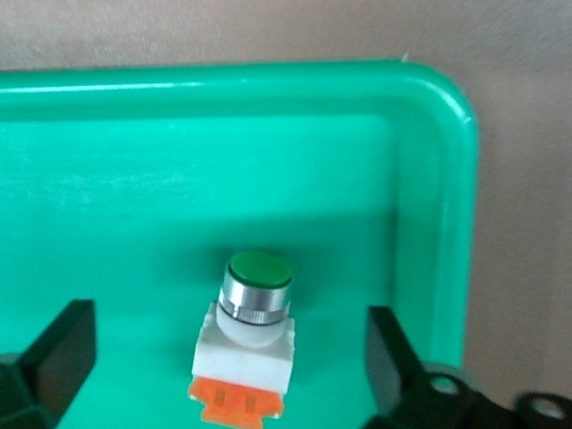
As viewed by the camera, the gripper fingers sit, relative to the green tray at x=26, y=192, on the right.
If the green tray at x=26, y=192 were picked up and set down at the green-block button at x=255, y=268, it would have traveled across the image to the right.
the on-screen vertical direction for getting the green tray at x=26, y=192 to the green-block button at x=255, y=268 is down
